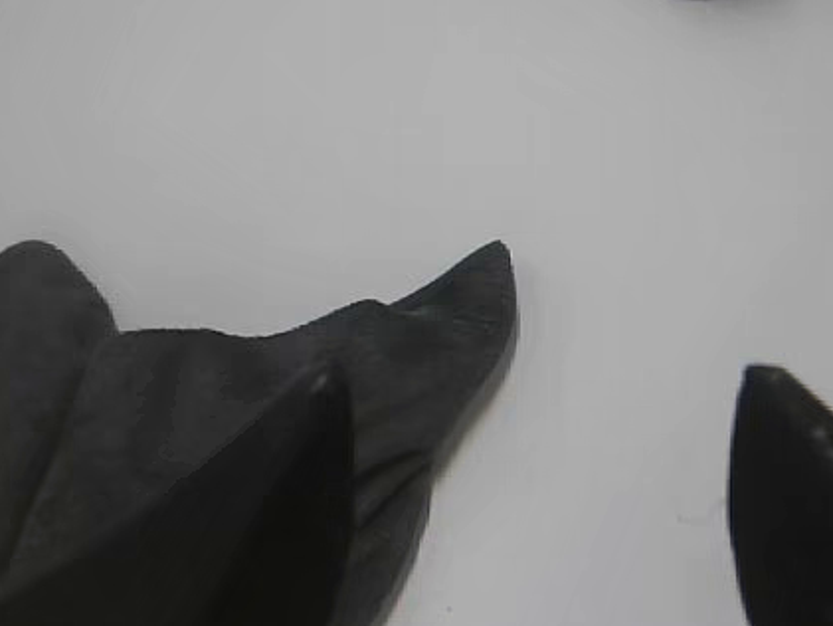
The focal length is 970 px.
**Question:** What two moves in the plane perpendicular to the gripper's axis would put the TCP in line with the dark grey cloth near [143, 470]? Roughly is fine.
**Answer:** Left 12 centimeters and down 11 centimeters.

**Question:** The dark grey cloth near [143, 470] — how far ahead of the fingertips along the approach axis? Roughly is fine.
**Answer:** 14 centimeters.

